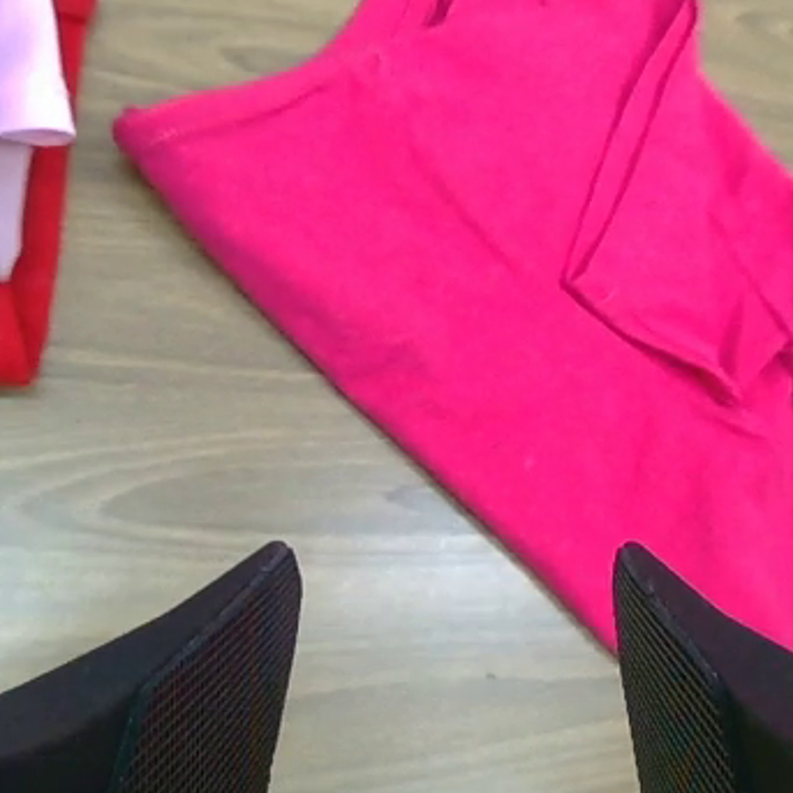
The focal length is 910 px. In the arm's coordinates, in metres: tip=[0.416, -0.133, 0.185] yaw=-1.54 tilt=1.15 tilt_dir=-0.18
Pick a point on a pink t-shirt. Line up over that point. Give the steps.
Pink t-shirt: at (500, 209)
Spot straight below the gripper: (256, 614)
Offset right in the image ≈ 0.086 m
Offset up in the image ≈ 0.162 m
Image right, in the arm's axes = (cos(yaw), sin(yaw)) = (cos(-1.54), sin(-1.54)) = (0.031, -1.000)
Image up, in the arm's axes = (-sin(yaw), cos(yaw)) = (1.000, 0.031)
Move = offset right × image right + offset up × image up = 0.086 × (0.031, -1.000) + 0.162 × (1.000, 0.031) = (0.165, -0.081) m
Goal = tip + move = (0.416, -0.133) + (0.165, -0.081) = (0.581, -0.214) m
Distance to move = √(0.165² + (-0.081)²) = 0.184 m
Lined up already (within 0.02 m)? 0.184 ≥ 0.02, so no
